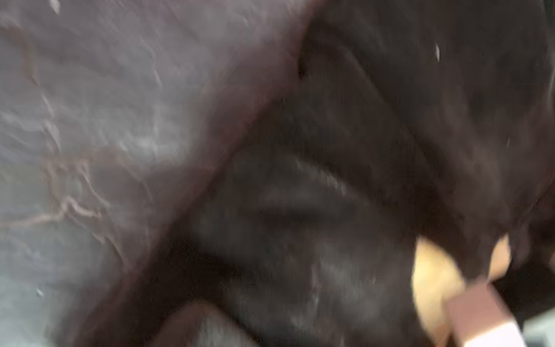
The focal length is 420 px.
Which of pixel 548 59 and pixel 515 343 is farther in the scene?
pixel 548 59

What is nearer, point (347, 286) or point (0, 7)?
point (0, 7)

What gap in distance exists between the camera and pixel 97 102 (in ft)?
0.611

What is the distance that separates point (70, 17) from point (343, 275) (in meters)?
0.151

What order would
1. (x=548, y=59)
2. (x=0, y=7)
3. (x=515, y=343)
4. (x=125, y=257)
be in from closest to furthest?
(x=515, y=343), (x=0, y=7), (x=125, y=257), (x=548, y=59)

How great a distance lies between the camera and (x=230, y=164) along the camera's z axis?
200 millimetres

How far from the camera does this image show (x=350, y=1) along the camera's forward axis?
0.704 ft

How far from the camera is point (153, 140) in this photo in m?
0.195

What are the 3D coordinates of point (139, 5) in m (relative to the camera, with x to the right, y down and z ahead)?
(-0.055, -0.065, 0.189)

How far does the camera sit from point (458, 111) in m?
0.239

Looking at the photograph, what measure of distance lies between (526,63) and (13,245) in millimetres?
297

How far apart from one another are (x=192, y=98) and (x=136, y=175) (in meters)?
0.040

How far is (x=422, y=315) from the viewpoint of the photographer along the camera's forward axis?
218mm

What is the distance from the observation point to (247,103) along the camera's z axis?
20.9 centimetres

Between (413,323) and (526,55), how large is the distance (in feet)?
0.606

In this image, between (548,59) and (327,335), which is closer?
(327,335)

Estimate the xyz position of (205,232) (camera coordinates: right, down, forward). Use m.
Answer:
(-0.030, 0.025, 0.190)

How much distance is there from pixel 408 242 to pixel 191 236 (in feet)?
0.353

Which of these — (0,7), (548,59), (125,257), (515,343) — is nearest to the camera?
(515,343)

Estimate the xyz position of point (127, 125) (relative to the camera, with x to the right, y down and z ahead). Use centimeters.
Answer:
(-6.1, -1.8, 19.1)

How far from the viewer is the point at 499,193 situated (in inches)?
10.54

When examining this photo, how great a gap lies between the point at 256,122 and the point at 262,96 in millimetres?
13

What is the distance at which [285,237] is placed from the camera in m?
0.191
